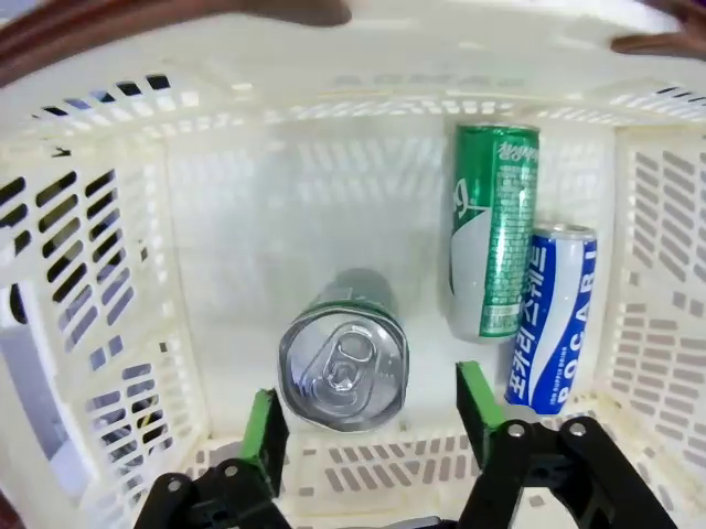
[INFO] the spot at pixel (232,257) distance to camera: 10 inches
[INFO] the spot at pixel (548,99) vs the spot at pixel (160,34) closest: the spot at pixel (160,34)
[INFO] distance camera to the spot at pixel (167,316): 10 inches
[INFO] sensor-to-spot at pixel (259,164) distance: 10 inches
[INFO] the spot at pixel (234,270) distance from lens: 10 inches
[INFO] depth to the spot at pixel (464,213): 9 inches
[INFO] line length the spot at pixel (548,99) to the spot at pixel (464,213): 3 inches
